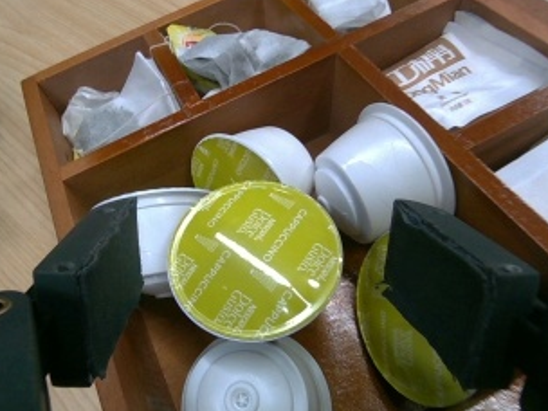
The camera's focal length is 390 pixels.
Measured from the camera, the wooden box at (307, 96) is 16.8 cm away.
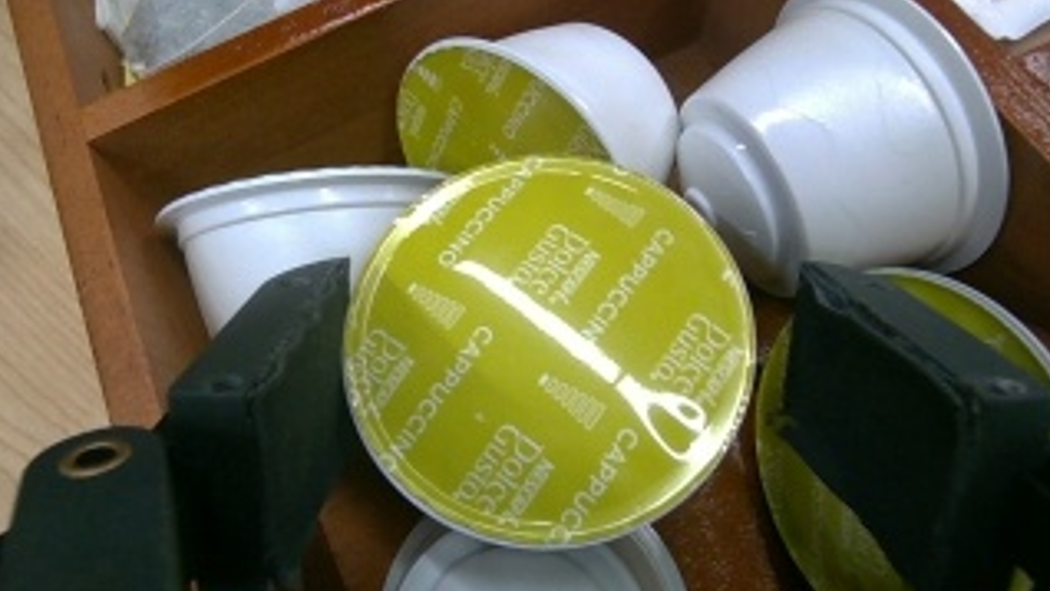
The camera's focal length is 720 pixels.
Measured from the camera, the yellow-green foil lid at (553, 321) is 9.1 cm away.
